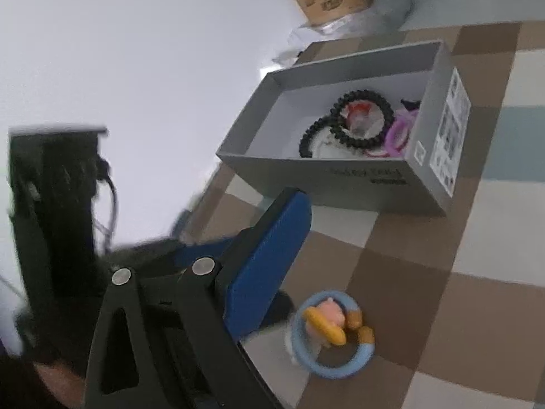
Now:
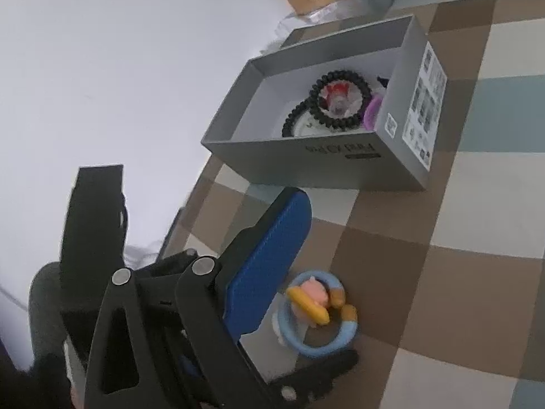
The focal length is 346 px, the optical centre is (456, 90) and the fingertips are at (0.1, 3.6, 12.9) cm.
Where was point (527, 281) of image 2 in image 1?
out of view
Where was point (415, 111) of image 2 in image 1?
[442, 138]
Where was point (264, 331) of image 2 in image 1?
[275, 348]
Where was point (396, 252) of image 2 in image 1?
[415, 277]
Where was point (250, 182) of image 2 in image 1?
[264, 196]
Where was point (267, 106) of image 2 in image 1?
[284, 120]
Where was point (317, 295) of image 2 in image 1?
[334, 316]
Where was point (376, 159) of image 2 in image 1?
[401, 185]
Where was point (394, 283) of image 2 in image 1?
[414, 307]
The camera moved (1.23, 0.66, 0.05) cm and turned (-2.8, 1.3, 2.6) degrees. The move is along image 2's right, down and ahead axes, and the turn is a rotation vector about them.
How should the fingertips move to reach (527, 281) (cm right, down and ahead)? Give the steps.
Match in image 1: out of view, so can't triangulate
Estimated depth ≈ 15.0 cm
Right of the camera ≈ 3.5 cm
Down from the camera ≈ 9.5 cm
Offset = (right, down, depth) - fingertips = (3.5, 9.5, 15.0) - (0.1, 3.6, 12.9) = (3.4, 5.9, 2.1) cm
Between the fingers? no
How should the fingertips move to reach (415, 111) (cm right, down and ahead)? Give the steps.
Match in image 1: (442, 138)
Lens distortion: small
Corrected for the turn = (442, 138) rotated by (2.8, -1.3, -2.6) degrees = (436, 122)
Disparity in x = 436 - 415 = 21 px
Pixels from centre = 436 - 456 = -20 px
Depth = (focal length * move right - pixels from centre * move ahead) / disparity = (346 * 1.23 - (-20) * 0.05) / 21 = (425.58 - (-1)) / 21 = 426.58 / 21 = 20.3 cm
Right of the camera = (x - centre x) * depth / focal length = (415 - 456) * 20.3 / 346 = -2.4 cm
Down from the camera = (y - centre y) * depth / focal length = (111 - 90) * 20.3 / 346 = 1.2 cm
Offset = (right, down, depth) - fingertips = (-2.4, 1.2, 20.3) - (0.1, 3.6, 12.9) = (-2.5, -2.4, 7.4) cm
Between the fingers? no
